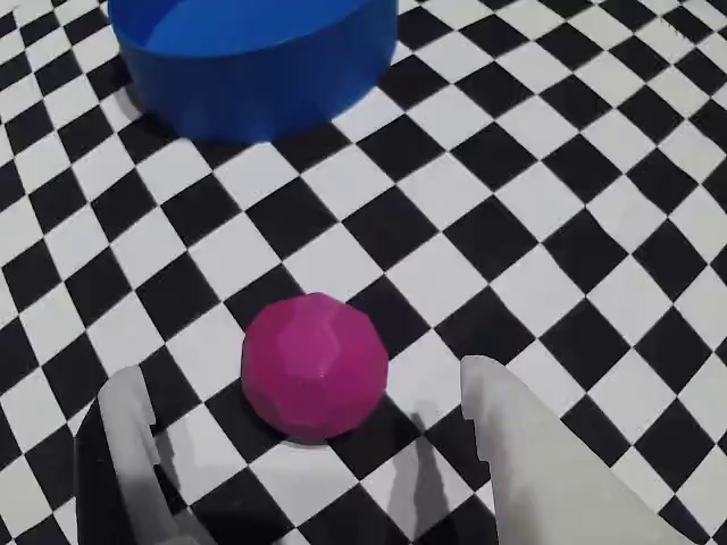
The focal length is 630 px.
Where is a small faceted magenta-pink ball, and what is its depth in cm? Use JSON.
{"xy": [314, 352], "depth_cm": 12.6}
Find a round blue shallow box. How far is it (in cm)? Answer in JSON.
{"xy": [239, 70], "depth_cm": 15.7}
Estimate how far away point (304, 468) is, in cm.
14.6
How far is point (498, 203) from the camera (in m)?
0.180
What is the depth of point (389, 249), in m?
0.172
